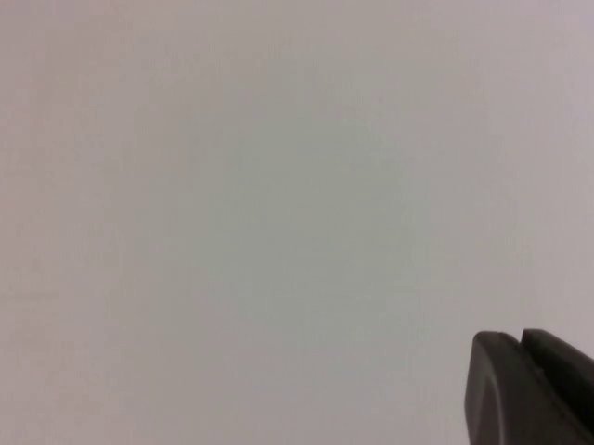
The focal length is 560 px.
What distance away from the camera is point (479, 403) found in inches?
4.27

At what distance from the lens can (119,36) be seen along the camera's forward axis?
13.53 inches

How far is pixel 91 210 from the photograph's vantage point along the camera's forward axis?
0.347 m

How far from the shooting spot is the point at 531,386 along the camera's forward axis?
0.294 feet

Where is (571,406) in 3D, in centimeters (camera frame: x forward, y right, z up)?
(9.0, 4.3, -2.8)

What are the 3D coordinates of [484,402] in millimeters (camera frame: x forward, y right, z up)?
(104, 34, -32)

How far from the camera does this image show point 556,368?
0.097 metres

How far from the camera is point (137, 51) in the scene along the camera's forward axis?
0.344 meters

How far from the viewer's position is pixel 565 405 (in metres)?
0.087

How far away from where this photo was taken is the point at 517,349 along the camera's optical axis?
103 millimetres

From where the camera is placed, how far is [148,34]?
343 millimetres
